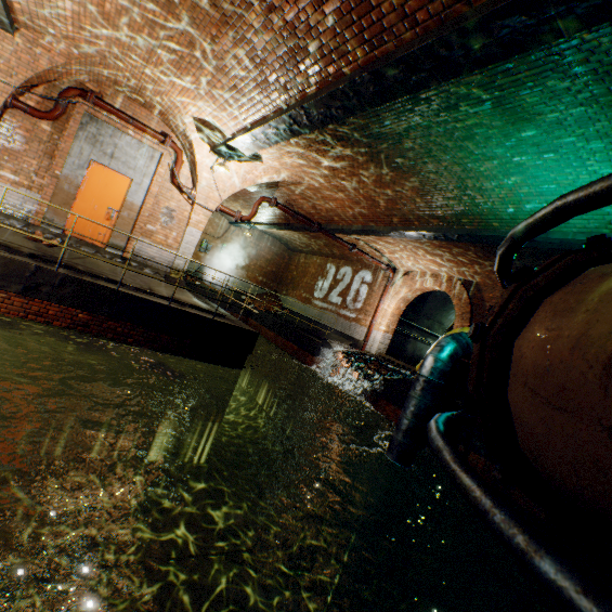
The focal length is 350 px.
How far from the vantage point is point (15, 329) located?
23.9ft

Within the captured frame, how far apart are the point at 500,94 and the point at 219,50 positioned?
4423 millimetres

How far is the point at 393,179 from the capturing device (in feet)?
26.5

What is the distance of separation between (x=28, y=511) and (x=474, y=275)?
1425 cm

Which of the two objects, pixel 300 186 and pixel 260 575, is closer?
pixel 260 575

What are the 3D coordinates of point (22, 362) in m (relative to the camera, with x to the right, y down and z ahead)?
(-6.21, 1.23, 7.47)

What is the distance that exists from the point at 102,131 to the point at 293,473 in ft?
41.4

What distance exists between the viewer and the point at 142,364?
8.85 meters

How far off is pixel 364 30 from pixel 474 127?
228 centimetres

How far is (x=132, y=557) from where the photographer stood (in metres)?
7.37

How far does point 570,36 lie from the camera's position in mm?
3036

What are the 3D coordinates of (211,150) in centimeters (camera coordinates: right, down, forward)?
(-262, -433, 956)

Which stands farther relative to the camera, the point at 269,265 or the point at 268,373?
the point at 269,265

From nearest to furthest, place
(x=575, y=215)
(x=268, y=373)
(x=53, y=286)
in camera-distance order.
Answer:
(x=575, y=215), (x=53, y=286), (x=268, y=373)

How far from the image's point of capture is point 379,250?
15432 mm

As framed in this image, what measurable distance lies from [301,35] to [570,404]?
5.33m

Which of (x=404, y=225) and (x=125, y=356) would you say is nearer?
(x=125, y=356)

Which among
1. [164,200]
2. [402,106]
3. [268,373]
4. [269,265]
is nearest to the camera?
[402,106]

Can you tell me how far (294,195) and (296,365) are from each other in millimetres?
7859

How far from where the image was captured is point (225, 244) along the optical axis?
21858 mm

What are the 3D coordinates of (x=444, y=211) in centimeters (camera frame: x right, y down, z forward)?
(329, -224, 831)

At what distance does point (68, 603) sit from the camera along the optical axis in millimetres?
6152

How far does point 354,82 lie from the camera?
182 inches
